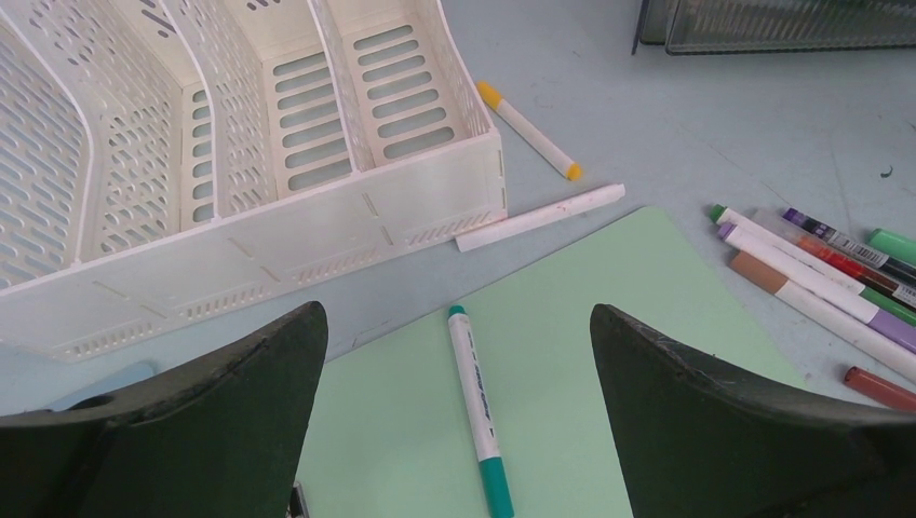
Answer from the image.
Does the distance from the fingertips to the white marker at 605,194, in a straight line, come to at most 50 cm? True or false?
true
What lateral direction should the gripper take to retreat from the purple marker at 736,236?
left
